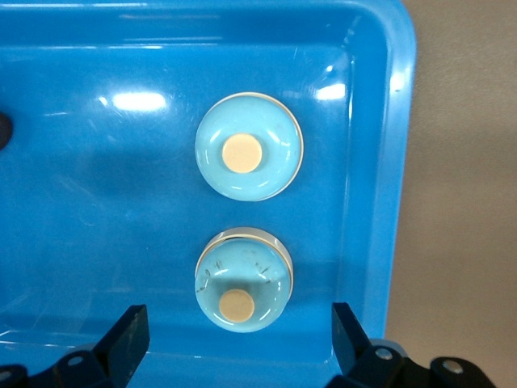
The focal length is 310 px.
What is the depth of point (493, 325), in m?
0.212
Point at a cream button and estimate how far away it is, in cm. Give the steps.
Location: (241, 149)
Edge pixels: (222, 153), (262, 153)
Apparent span = 262 − 222 = 40 px
Real span ≈ 2.0 cm
Depth = focal length × real span / apparent span = 310 × 2.0 / 40 = 15.5 cm
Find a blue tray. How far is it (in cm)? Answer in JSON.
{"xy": [110, 212], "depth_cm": 21.3}
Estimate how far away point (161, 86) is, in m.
0.192
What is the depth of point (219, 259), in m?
0.183
